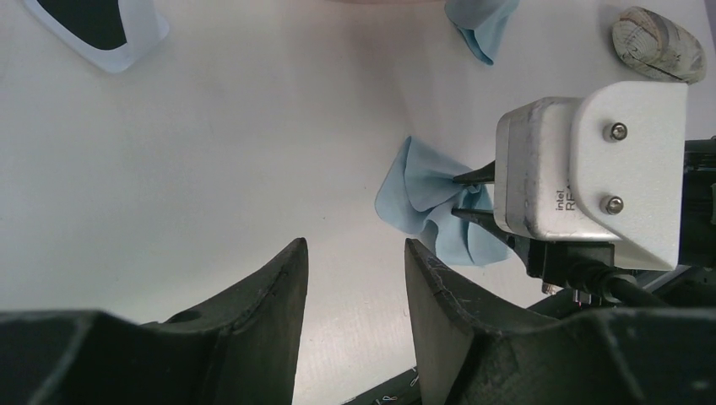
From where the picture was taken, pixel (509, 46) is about 33.7 centimetres away.
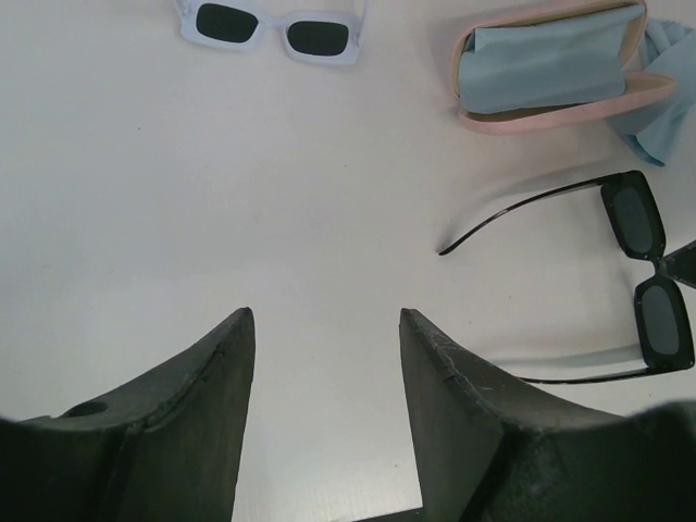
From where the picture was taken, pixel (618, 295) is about 36.8 centimetres away.
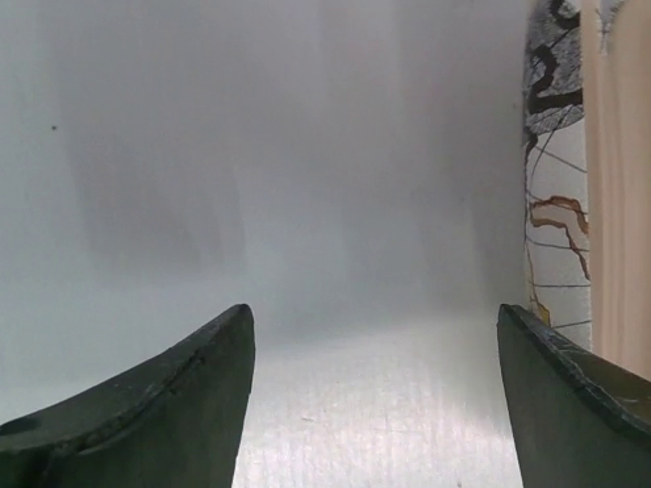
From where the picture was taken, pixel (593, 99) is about 12.1 centimetres away.
